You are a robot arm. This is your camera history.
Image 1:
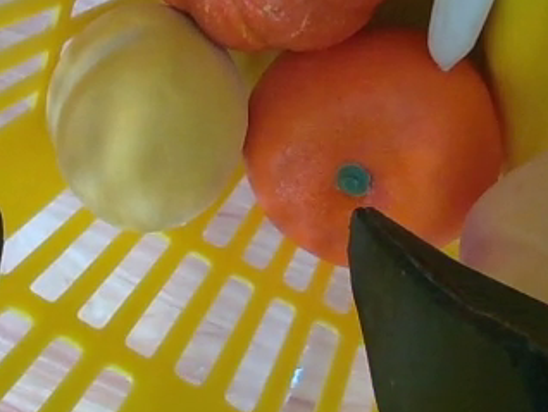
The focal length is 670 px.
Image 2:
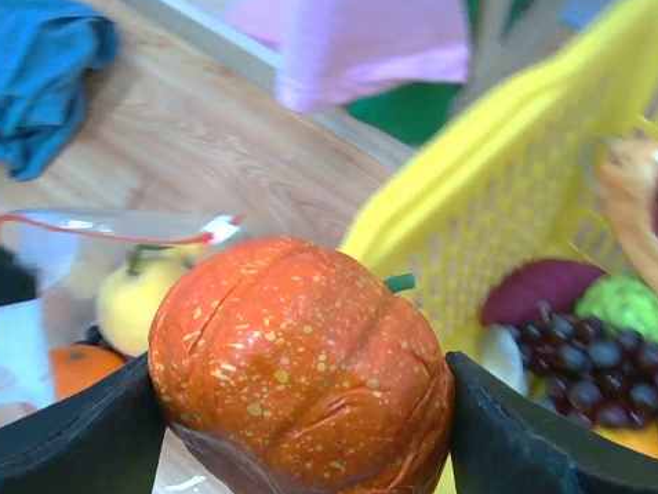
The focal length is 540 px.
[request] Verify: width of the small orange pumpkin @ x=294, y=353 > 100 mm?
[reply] nope
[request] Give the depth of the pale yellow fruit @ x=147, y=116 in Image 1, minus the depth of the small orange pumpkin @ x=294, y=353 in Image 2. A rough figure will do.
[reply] 69 mm
